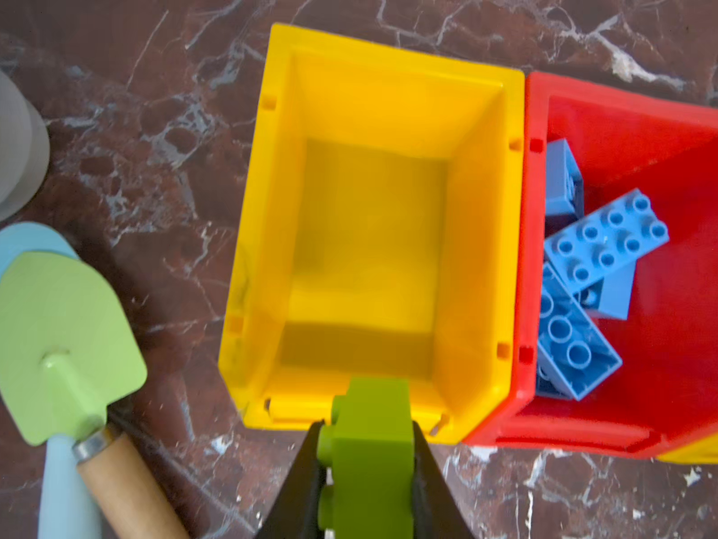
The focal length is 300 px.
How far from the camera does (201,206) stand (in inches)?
8.00

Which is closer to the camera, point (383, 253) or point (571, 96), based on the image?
point (571, 96)

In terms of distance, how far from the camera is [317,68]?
0.141m

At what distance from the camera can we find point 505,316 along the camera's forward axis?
0.131 metres

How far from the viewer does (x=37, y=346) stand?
0.168 metres

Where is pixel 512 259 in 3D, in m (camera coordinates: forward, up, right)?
(0.134, 0.004, 0.069)

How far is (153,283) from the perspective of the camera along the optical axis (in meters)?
0.197

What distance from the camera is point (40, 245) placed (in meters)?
0.177

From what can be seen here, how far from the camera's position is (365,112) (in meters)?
0.171

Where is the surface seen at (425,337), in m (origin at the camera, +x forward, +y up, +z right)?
(0.203, -0.043, 0.045)

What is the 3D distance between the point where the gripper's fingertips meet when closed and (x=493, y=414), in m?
0.079

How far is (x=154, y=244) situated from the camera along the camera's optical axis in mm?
199

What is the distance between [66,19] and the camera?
0.679ft

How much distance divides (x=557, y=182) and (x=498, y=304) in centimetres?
8.0

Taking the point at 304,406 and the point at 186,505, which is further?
the point at 186,505

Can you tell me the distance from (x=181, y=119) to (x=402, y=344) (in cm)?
20.6

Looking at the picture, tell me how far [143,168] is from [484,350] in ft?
0.757

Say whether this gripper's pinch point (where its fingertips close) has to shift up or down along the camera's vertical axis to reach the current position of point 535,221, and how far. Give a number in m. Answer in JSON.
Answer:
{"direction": "up", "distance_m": 0.071}

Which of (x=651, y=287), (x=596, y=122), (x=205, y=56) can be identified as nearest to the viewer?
(x=596, y=122)

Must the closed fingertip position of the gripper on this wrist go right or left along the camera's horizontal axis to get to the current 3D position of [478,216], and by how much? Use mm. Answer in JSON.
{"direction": "right", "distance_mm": 61}

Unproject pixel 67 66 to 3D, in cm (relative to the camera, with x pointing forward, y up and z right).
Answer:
(20.4, 12.6, -19.3)

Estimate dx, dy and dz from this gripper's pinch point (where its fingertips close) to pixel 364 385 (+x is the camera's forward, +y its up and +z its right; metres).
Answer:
(0.000, 0.017, 0.000)

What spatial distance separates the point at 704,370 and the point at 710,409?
0.018m

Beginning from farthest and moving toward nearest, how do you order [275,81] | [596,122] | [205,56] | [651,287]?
1. [205,56]
2. [651,287]
3. [596,122]
4. [275,81]

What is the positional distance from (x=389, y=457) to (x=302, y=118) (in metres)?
0.168

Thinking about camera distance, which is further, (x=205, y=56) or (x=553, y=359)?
(x=205, y=56)

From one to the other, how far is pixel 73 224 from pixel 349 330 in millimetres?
187
